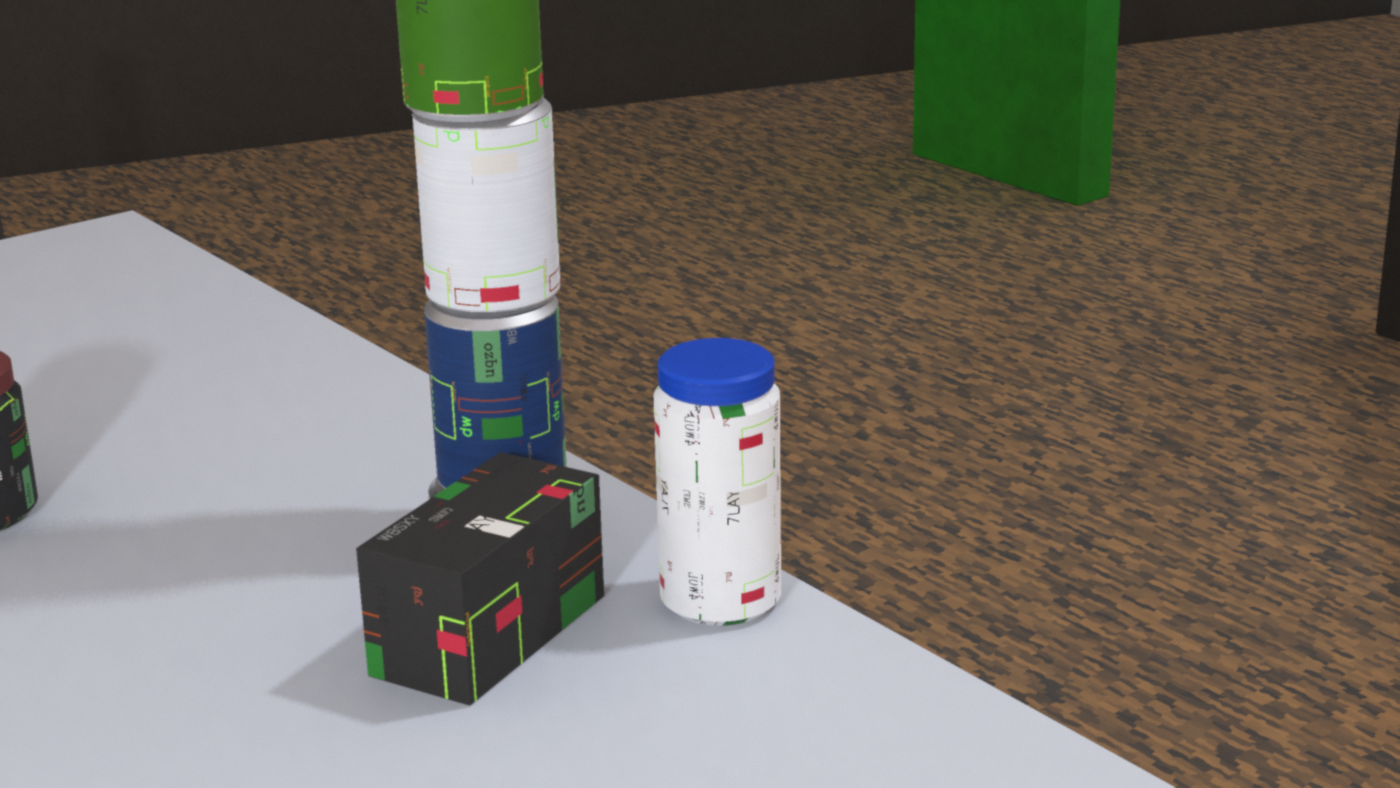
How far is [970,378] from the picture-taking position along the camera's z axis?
337.3 centimetres

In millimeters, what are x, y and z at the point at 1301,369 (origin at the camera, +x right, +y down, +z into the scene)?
(943, -38, 3379)

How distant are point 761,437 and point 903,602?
5.381 ft

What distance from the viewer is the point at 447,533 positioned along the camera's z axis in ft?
3.55

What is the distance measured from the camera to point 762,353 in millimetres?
1116

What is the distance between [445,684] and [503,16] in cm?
33.9

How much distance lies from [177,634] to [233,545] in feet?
0.34

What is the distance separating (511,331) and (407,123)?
3.65m

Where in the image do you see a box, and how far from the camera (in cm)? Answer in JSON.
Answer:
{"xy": [481, 576], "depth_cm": 106.0}

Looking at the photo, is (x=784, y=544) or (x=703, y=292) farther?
(x=703, y=292)

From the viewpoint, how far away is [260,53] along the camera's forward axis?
4.56 m

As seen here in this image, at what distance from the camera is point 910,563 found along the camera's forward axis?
110.48 inches

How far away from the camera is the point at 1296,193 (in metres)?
4.19

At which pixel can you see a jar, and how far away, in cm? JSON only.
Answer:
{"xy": [718, 480], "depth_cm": 110.3}

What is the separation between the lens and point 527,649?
1.11m

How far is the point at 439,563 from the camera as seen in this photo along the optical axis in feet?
3.46

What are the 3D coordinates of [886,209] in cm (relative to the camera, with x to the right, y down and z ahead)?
(35.9, -35.5, 415.4)

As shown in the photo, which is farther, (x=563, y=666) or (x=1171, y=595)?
(x=1171, y=595)
